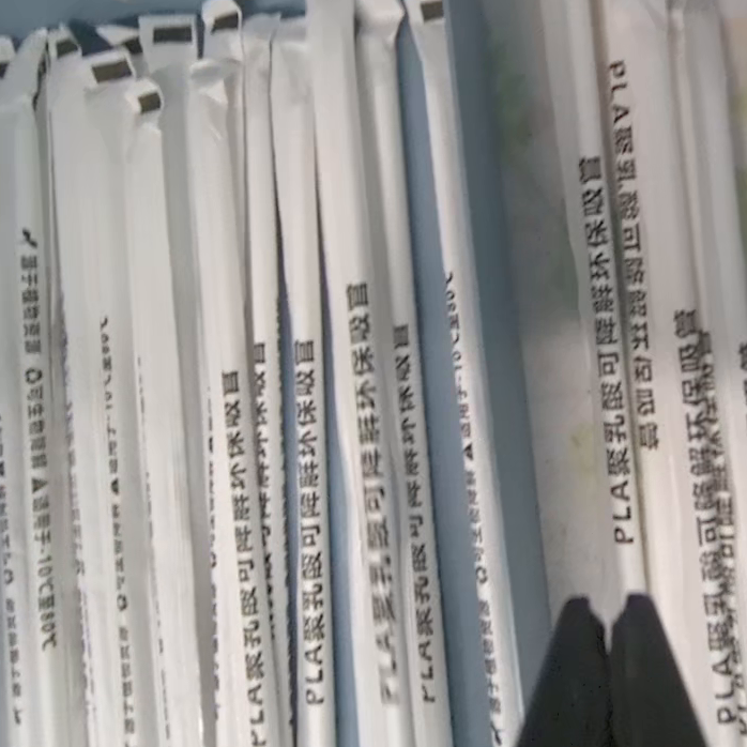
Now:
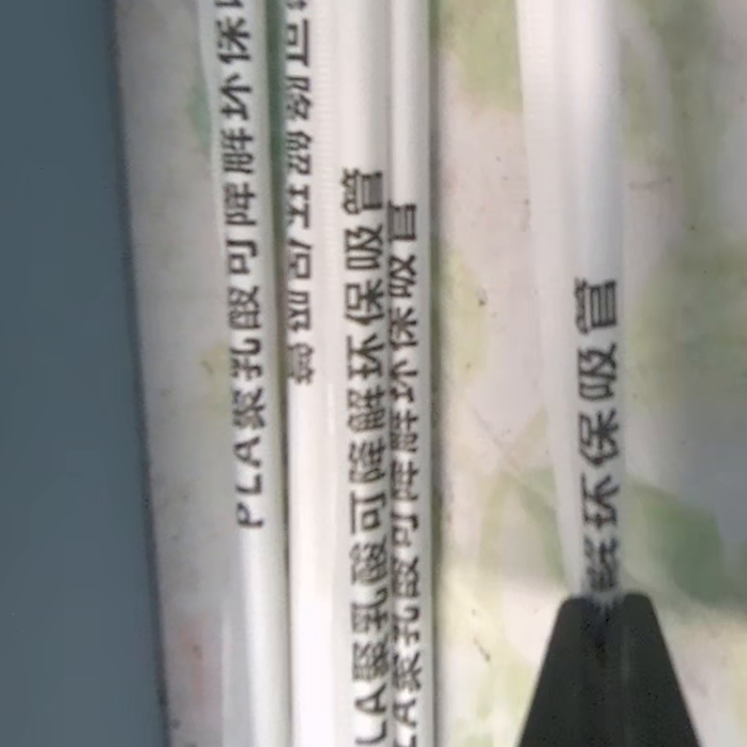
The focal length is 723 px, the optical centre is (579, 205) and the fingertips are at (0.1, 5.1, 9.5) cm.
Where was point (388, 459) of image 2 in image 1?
[715, 496]
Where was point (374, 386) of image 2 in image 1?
[703, 446]
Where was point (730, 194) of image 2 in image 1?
out of view
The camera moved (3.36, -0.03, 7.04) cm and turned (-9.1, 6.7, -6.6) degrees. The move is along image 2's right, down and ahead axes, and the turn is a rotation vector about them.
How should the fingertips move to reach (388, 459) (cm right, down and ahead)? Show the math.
In image 1: (715, 496)
Lens distortion: small
Corrected for the turn = (715, 496) rotated by (9.1, -6.7, 6.6) degrees = (599, 375)
Parallax in x = 599 - 388 = 211 px
Pixels from centre = 599 - 579 = 20 px
Depth = (focal length * move right - pixels from centre * move ahead) / parallax = (723 * 3.36 - 20 * 7.04) / 211 = (2429.28 - 140.8) / 211 = 2288.48 / 211 = 10.8 cm
Right of the camera ≈ -2.9 cm
Down from the camera ≈ 3.6 cm
From the fingertips = (right, down, depth) - fingertips = (-2.9, 3.6, 10.8) - (0.1, 5.1, 9.5) = (-3.0, -1.5, 1.3) cm
Between the fingers? no
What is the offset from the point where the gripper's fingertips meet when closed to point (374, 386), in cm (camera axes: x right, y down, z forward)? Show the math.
In image 1: (703, 446)
Lens distortion: small
Corrected for the turn = (703, 446) rotated by (9.1, -6.7, 6.6) degrees = (594, 329)
Parallax in x = 594 - 374 = 220 px
Pixels from centre = 594 - 579 = 15 px
Depth = (focal length * move right - pixels from centre * move ahead) / parallax = (723 * 3.36 - 15 * 7.04) / 220 = (2429.28 - 105.6) / 220 = 2323.68 / 220 = 10.6 cm
Right of the camera = (x - centre x) * depth / focal length = (374 - 579) * 10.6 / 723 = -3.0 cm
Down from the camera = (y - centre y) * depth / focal length = (386 - 205) * 10.6 / 723 = 2.7 cm
From the fingertips = (right, down, depth) - fingertips = (-3.0, 2.7, 10.6) - (0.1, 5.1, 9.5) = (-3.1, -2.4, 1.1) cm
Between the fingers? no
